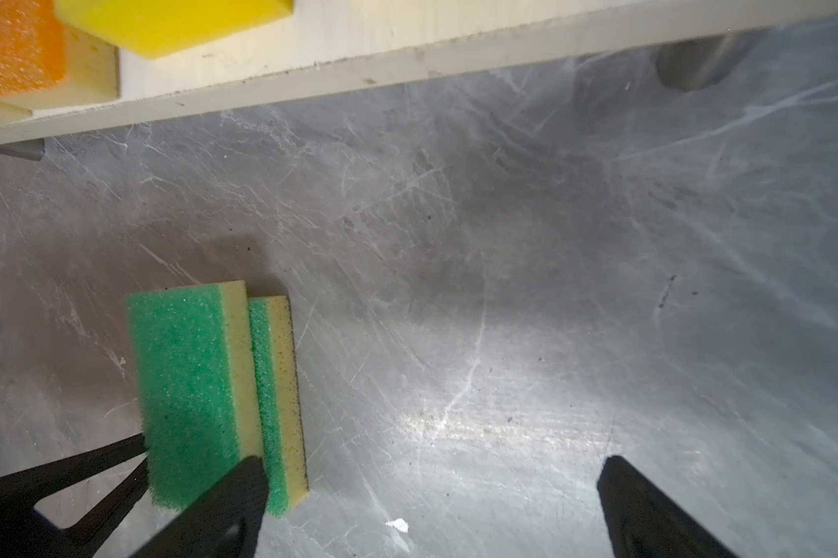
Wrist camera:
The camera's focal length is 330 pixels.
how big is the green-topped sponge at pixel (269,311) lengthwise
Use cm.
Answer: 11.2 cm
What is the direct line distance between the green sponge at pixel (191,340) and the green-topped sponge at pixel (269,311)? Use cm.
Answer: 3.8 cm
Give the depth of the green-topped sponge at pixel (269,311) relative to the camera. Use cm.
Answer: 17.9 cm
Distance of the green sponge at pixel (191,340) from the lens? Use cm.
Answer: 16.8 cm
